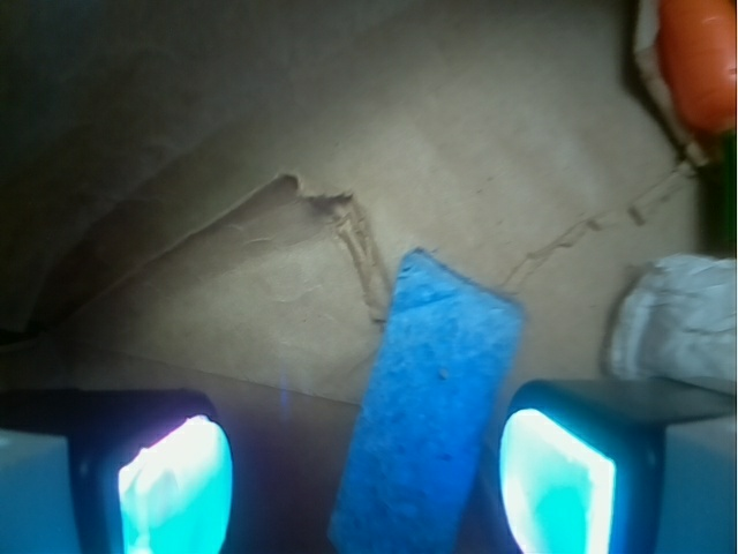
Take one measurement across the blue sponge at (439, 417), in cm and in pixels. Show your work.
Actual size ≈ 2.4 cm
Edges: (364, 397), (484, 430)
Apparent size = √((484 - 364)² + (430 - 397)²) = 124 px
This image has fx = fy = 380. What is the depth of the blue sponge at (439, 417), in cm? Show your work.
Depth = focal length · actual size / apparent size = 380 · 2.4 / 124 = 7.4 cm
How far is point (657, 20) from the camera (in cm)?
9.1
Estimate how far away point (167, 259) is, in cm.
10.3
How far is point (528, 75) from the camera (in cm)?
10.6
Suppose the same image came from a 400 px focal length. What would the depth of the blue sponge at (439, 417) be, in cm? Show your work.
Depth = focal length · actual size / apparent size = 400 · 2.4 / 124 = 7.7 cm
